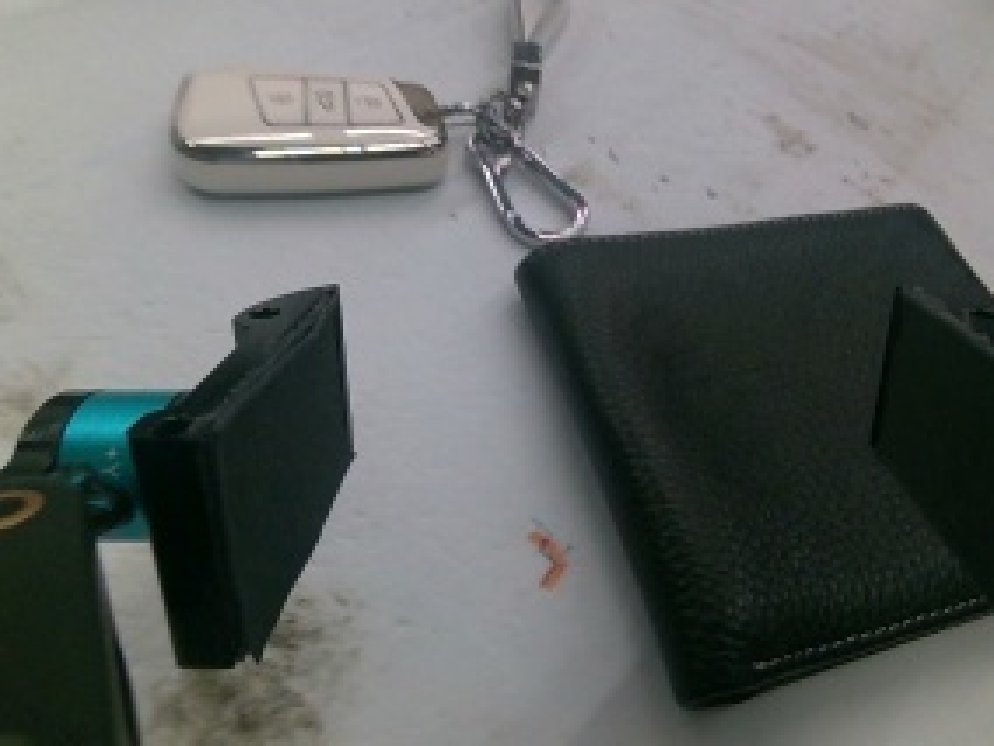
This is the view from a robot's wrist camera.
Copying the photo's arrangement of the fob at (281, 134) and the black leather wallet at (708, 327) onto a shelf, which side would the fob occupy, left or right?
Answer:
left
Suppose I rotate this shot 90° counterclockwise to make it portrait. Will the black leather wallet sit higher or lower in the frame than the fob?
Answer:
higher
